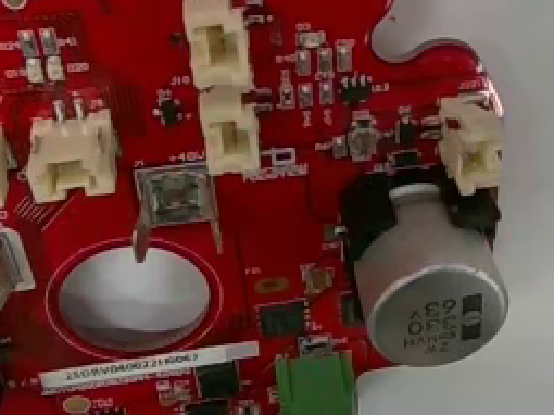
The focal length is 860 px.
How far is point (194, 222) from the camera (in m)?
0.10
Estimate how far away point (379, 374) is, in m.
0.12
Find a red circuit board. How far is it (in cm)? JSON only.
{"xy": [111, 5], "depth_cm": 8.4}
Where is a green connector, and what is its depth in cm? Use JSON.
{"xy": [318, 407], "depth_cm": 11.1}
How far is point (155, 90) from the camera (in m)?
0.09
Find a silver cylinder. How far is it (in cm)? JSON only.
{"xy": [426, 285], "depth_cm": 9.0}
